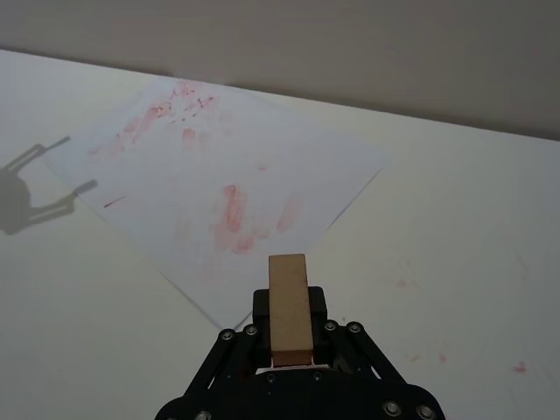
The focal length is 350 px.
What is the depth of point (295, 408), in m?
0.098
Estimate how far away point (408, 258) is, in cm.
25.0
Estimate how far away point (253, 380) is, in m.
0.109
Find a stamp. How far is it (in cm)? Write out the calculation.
Pixel: (290, 306)
Edge pixels: (269, 311), (309, 308)
Apparent span = √((309 − 269)² + (311 − 308)²) = 40 px
Physical span ≈ 1.8 cm
Depth = focal length × physical span / apparent span = 350 × 1.8 / 40 = 15.8 cm
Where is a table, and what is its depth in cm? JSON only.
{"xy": [412, 285], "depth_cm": 23.8}
